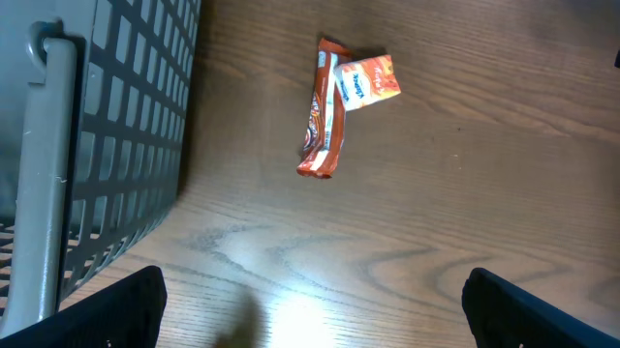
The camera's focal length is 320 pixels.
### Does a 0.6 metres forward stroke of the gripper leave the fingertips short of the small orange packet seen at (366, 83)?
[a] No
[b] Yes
a

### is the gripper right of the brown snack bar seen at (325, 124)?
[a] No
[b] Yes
a

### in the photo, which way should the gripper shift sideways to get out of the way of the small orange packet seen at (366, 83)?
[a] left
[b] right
a

